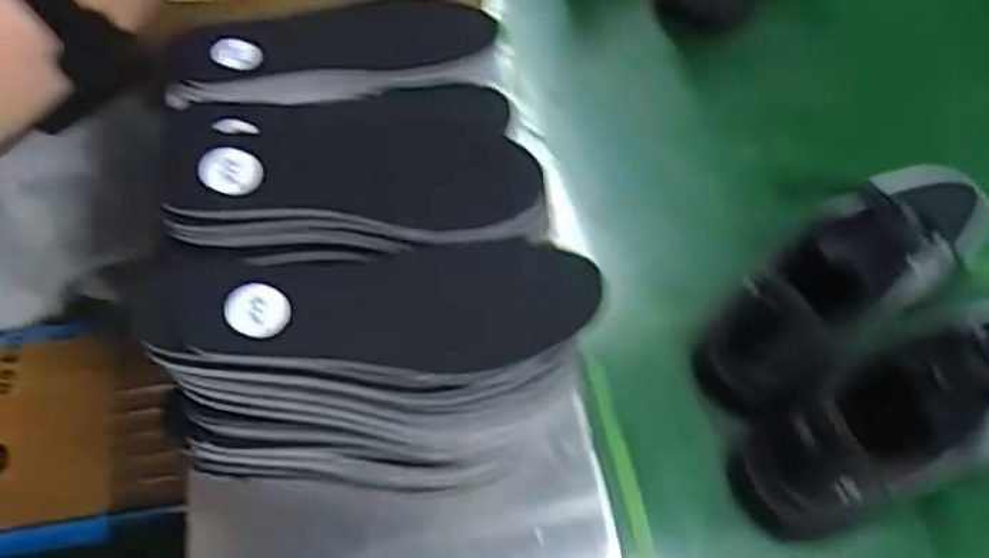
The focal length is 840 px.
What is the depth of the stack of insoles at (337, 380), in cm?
45.8
